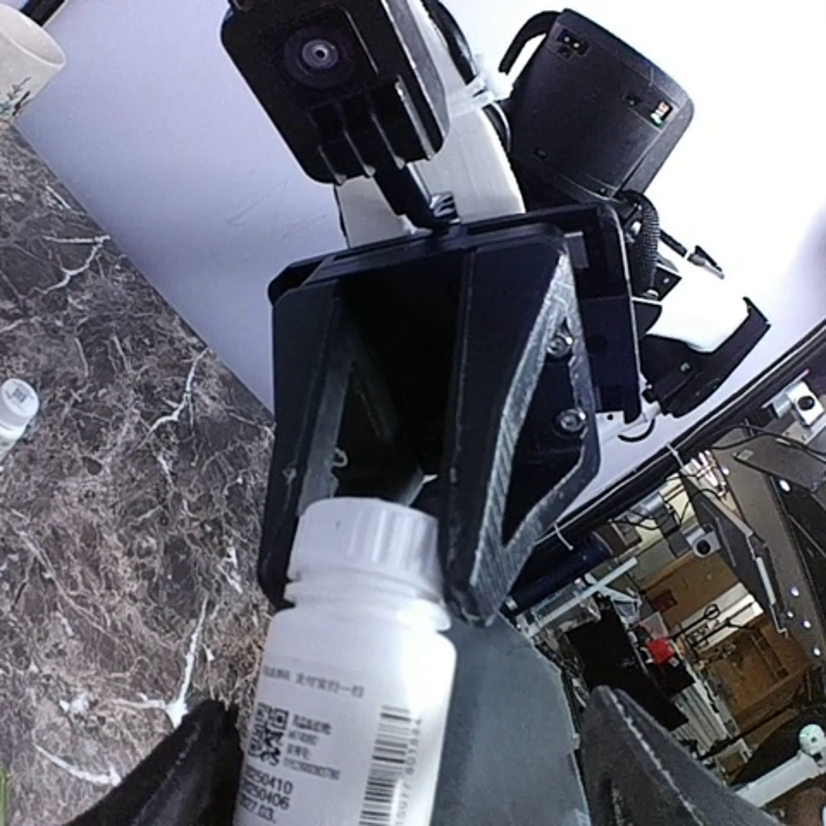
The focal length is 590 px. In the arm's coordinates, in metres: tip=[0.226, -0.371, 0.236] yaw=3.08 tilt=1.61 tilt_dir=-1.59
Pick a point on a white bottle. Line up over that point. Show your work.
White bottle: at (353, 696)
Where the gripper would land: below the picture
Offset right in the picture ≈ -0.020 m
Offset up in the picture ≈ -0.010 m (measured parallel to the ground, though from here the point appears above the landing spot)
Picture right, in the arm's axes = (cos(yaw), sin(yaw)) = (cos(3.08), sin(3.08)) = (-0.998, 0.062)
Picture up, in the arm's axes = (-sin(yaw), cos(yaw)) = (-0.062, -0.998)
Move = offset right · picture right + offset up · picture up = -0.020 · (-0.998, 0.062) + (-0.010) · (-0.062, -0.998) = (0.021, 0.009) m
Target = tip + move = (0.226, -0.371) + (0.021, 0.009) = (0.247, -0.362) m
Distance to move = √(0.021² + 0.009²) = 0.023 m
Lined up before moving (within 0.02 m)? 0.023 ≥ 0.02, so no
